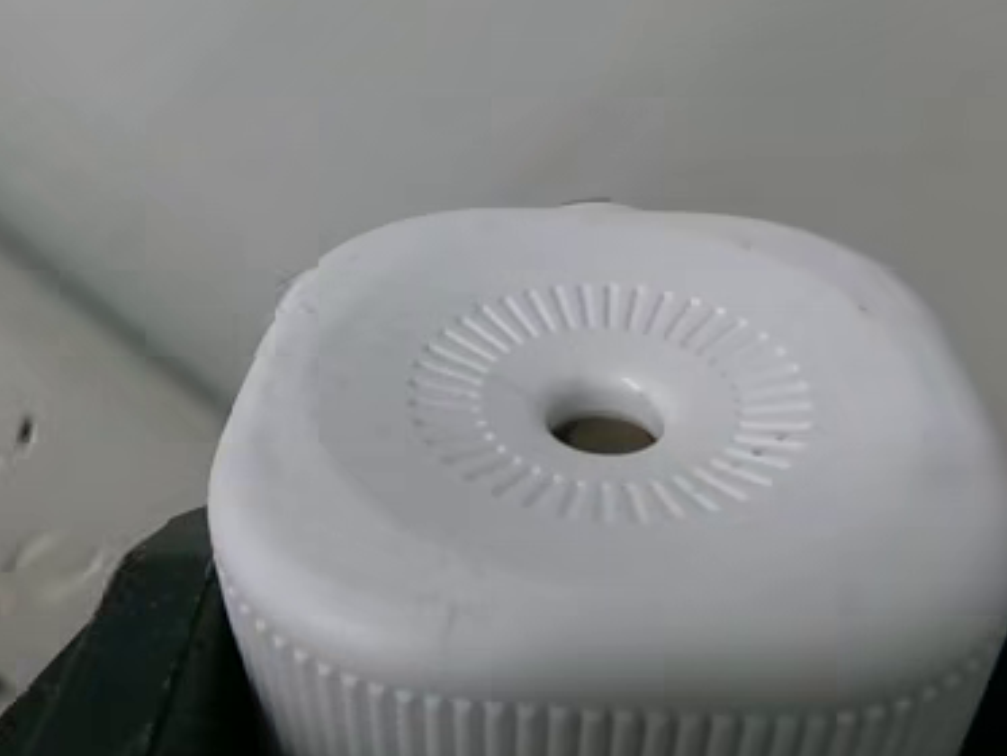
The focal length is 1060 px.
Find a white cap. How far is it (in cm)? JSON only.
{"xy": [619, 716], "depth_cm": 6.0}
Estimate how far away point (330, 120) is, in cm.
20.3
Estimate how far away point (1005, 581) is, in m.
0.066
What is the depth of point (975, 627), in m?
0.063
